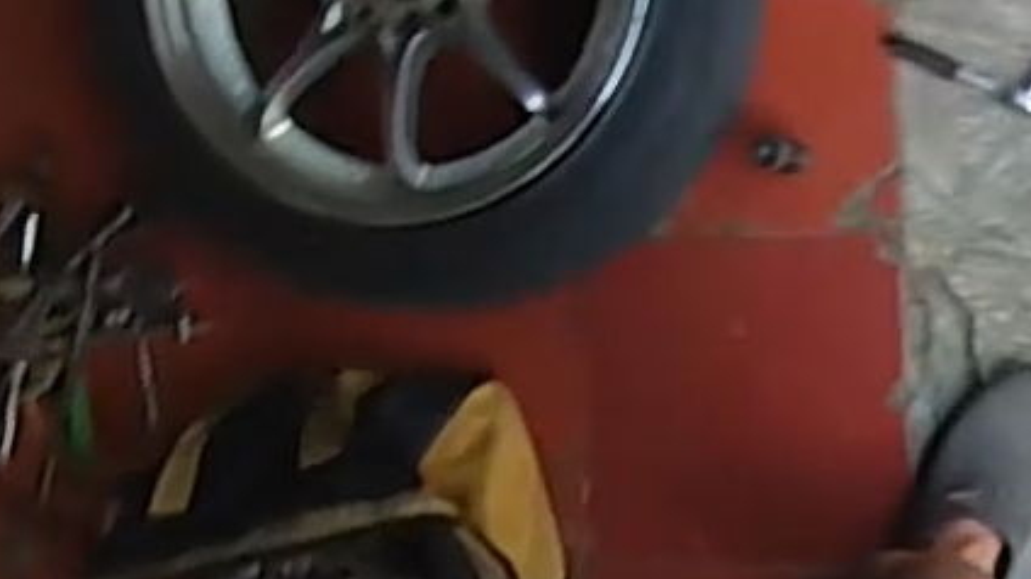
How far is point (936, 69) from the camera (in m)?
1.319
